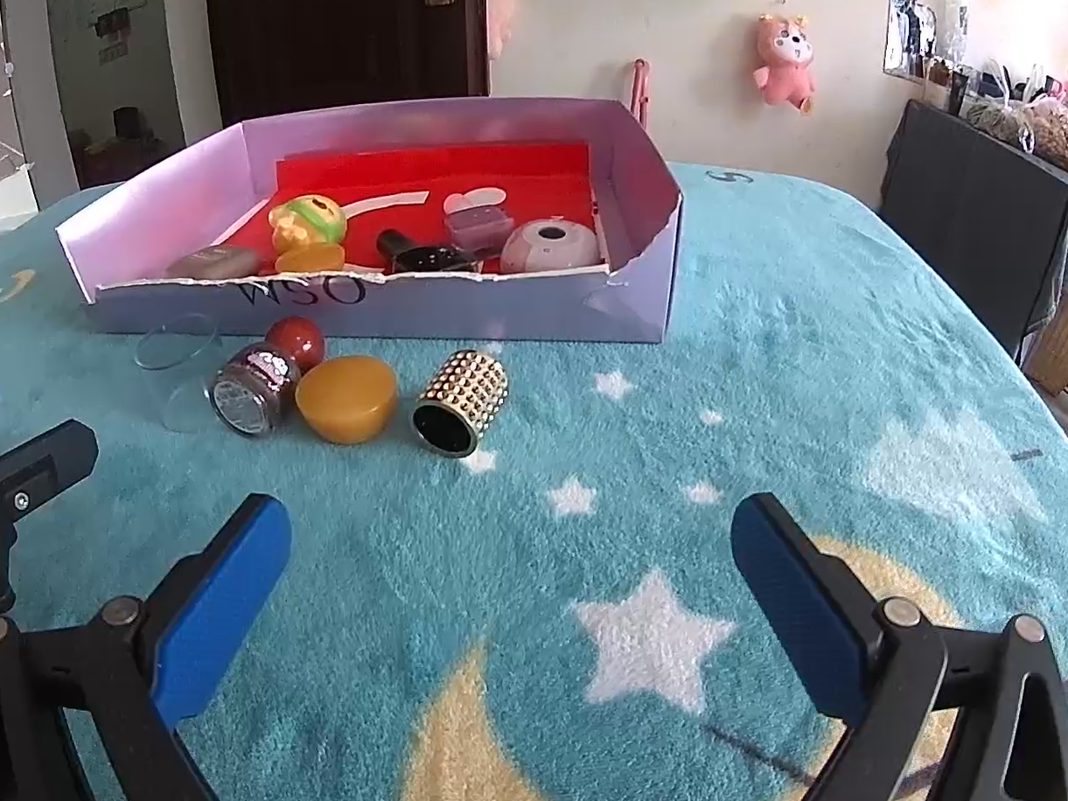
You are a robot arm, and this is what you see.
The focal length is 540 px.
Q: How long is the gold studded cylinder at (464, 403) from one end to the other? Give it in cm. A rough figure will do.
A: 4
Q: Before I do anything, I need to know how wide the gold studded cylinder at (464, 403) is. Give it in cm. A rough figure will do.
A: 2
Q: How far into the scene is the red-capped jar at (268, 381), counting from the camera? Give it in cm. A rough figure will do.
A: 18
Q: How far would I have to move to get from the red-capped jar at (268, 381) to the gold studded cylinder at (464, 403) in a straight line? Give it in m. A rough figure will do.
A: 0.07
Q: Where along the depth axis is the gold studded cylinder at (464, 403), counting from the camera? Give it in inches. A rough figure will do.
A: 7
